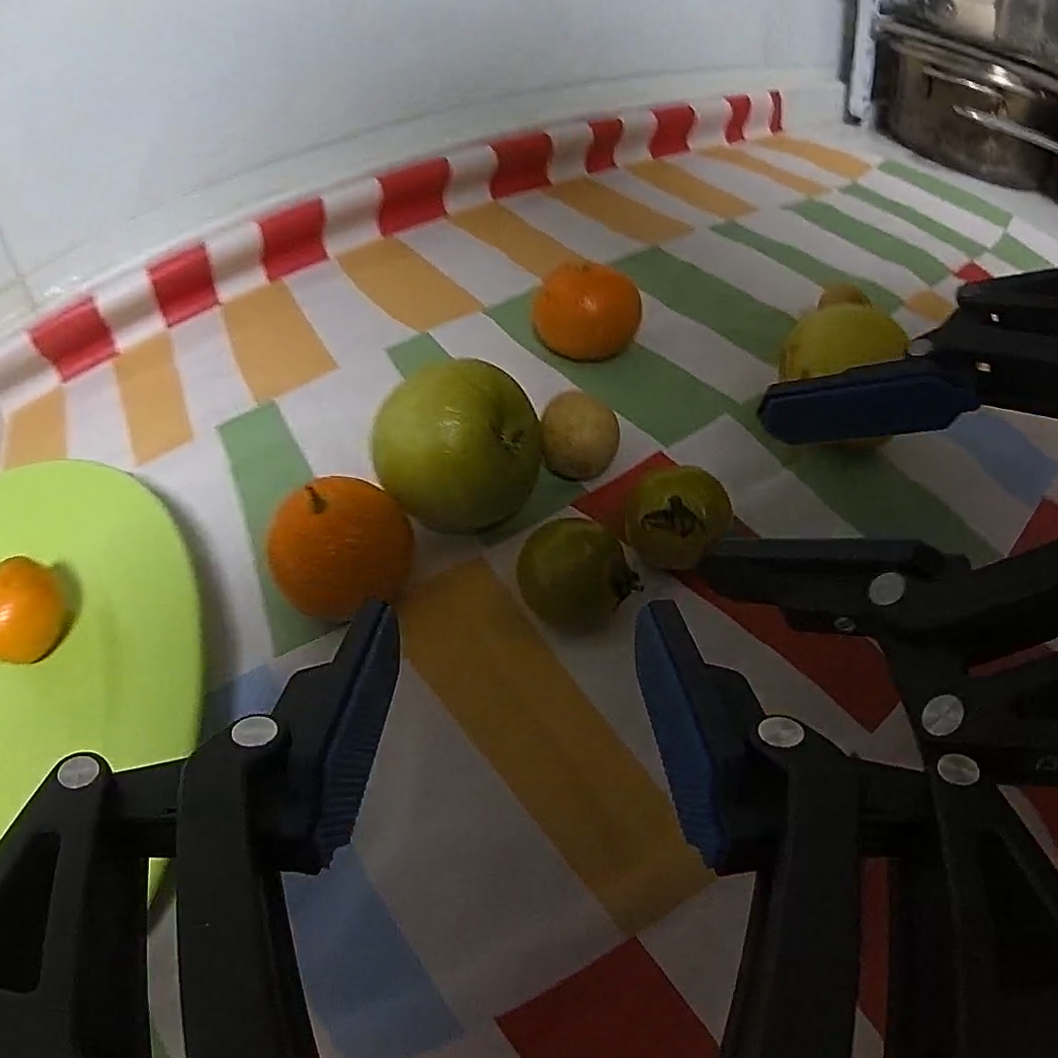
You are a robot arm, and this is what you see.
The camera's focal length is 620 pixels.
From this vantage point, how far off is the green apple located at (459, 428)?

16.1 centimetres

Any idea how wide the green apple located at (459, 428) is?

4.8 centimetres

